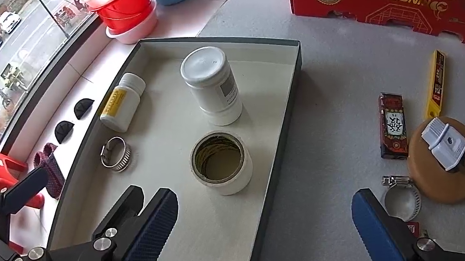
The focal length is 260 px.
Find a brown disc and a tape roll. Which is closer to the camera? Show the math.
Brown disc: at (441, 186), depth ≈ 17.4 cm
Tape roll: at (220, 161), depth ≈ 22.8 cm
Comparison: 17.4 < 22.8
Answer: brown disc
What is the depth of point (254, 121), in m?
0.245
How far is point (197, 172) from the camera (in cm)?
19.5
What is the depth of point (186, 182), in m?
0.223
